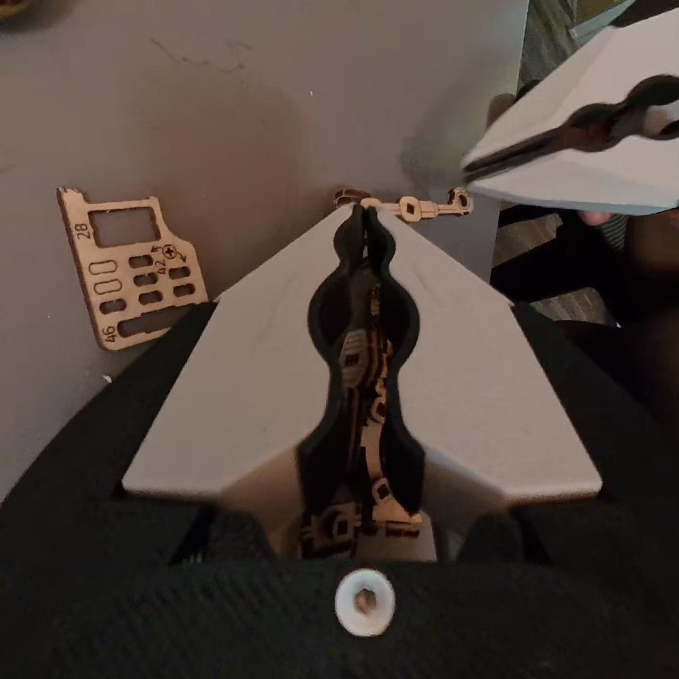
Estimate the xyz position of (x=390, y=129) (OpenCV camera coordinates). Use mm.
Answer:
(23, -94, 210)

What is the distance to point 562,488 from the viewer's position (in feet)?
0.220

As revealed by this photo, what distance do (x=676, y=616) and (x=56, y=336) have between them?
0.115 meters

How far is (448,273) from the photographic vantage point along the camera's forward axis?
0.102 metres

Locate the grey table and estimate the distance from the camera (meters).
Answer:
[162,61], 0.134 meters

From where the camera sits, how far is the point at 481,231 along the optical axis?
25.7 cm

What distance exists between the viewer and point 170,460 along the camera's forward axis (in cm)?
7.3

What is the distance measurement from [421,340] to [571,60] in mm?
115

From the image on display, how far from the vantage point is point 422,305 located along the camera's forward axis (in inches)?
3.75

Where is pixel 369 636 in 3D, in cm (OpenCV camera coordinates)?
(0.3, 2.8, 5.4)

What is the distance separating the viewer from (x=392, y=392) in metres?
0.080

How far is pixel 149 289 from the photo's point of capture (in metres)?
0.125

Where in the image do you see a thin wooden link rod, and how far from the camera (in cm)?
(423, 209), 16.2 cm

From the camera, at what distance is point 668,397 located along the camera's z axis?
0.232 meters

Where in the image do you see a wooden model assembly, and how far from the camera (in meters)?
[368, 406], 0.154 meters
